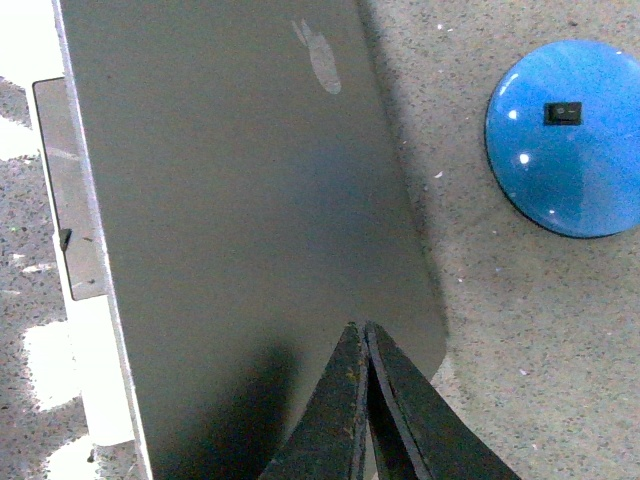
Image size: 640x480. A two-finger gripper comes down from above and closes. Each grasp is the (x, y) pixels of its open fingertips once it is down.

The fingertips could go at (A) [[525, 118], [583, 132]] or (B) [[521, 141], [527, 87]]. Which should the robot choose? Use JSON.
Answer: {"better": "A", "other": "misses"}

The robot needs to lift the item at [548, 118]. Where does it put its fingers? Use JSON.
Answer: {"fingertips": [[554, 146], [556, 91]]}

